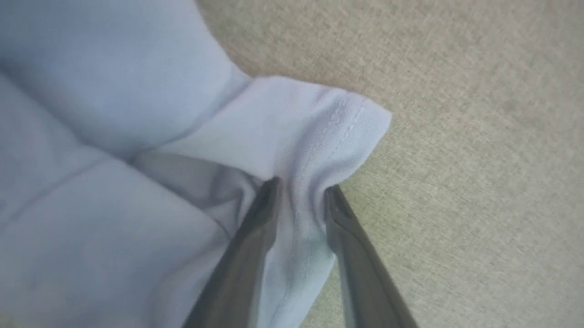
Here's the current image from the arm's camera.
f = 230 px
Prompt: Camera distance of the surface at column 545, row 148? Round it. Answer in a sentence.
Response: The surface at column 545, row 148 appears at a camera distance of 4 inches.

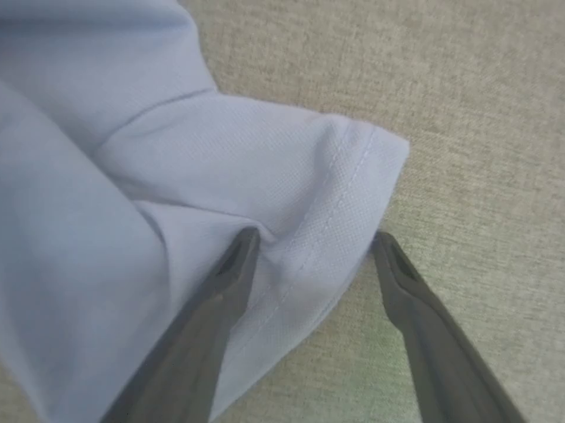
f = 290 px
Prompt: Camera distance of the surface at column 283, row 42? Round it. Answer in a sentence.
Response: The surface at column 283, row 42 appears at a camera distance of 4 inches.

